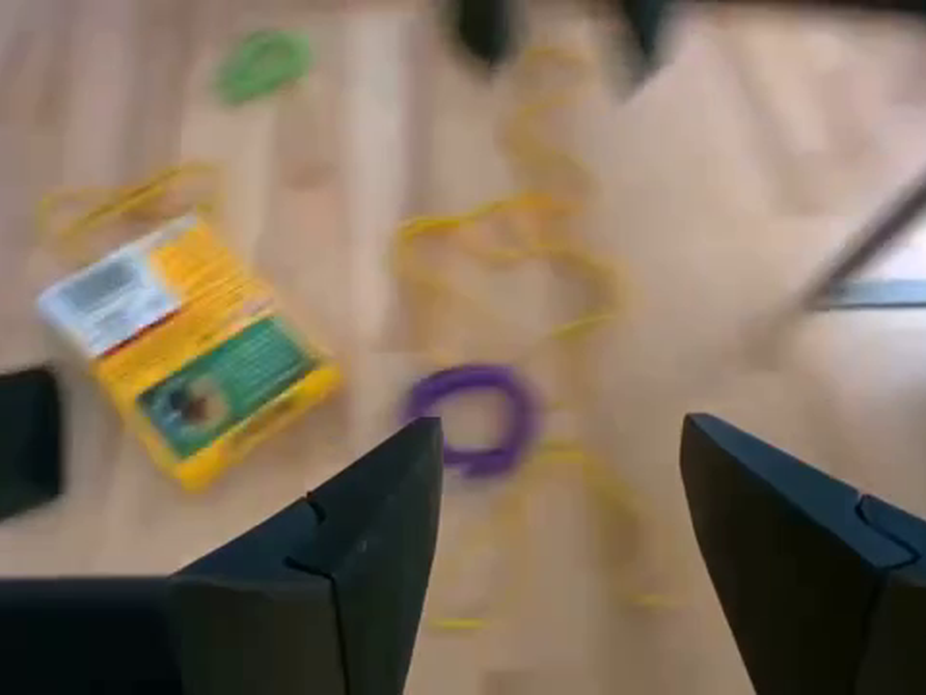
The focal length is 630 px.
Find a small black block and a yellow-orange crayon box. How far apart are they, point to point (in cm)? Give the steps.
Small black block: at (10, 443), depth ~ 20.7 cm
Yellow-orange crayon box: at (190, 348), depth ~ 24.4 cm
Difference across the image ~ 5.2 cm
Depth difference = 24.4 - 20.7 = 3.7 cm
Distance = sqrt(difference across the image**2 + depth difference**2) = sqrt(5.2**2 + 3.7**2) = 6.4 cm
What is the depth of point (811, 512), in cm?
7.2
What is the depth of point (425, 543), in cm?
9.0
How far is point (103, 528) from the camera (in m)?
0.218
